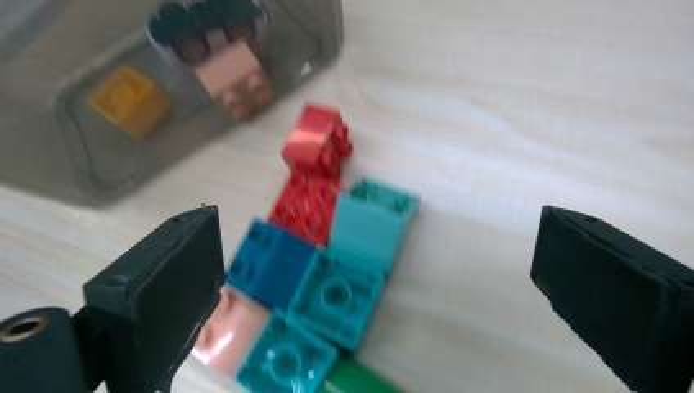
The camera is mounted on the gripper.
Tell me how wide the blue brick at (x=270, y=261) is. [metres] Leave out the unit.
0.030
From the camera, how far is the blue brick at (x=270, y=261), in metres? Leave out the unit.
0.154
